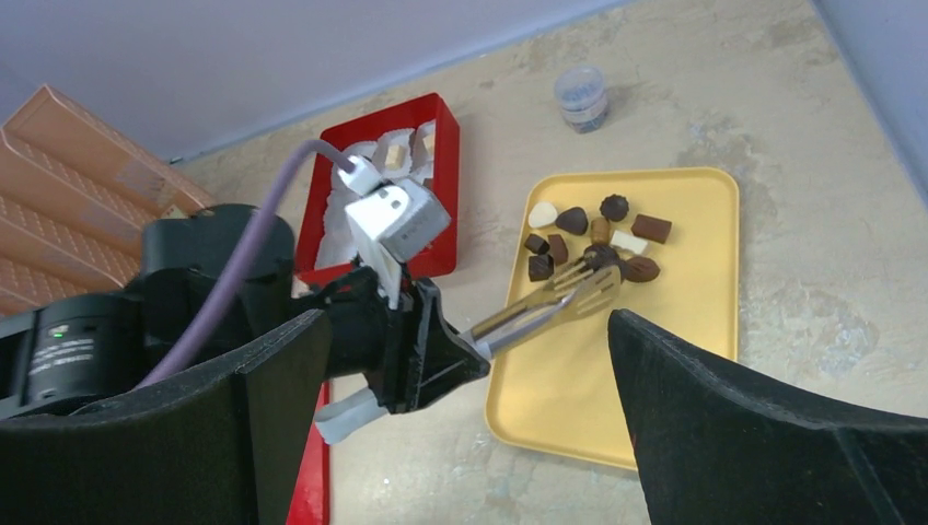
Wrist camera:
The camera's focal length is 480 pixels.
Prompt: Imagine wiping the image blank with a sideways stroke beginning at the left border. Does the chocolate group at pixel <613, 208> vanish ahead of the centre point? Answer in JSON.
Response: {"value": "no"}

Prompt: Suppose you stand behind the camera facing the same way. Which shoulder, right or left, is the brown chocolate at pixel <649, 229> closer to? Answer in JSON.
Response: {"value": "right"}

